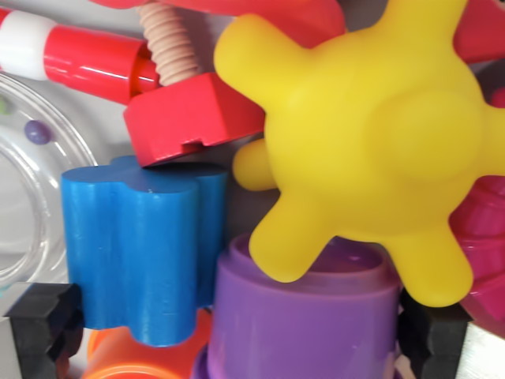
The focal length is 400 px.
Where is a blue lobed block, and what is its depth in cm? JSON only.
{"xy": [144, 228], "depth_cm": 9.1}
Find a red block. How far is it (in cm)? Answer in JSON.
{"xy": [185, 116], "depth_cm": 9.6}
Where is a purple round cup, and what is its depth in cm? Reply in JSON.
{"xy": [325, 325], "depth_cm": 9.0}
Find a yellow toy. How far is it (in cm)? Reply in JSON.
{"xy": [383, 132], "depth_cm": 7.0}
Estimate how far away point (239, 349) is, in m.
0.09
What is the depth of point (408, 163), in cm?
7.0
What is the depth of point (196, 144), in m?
0.10
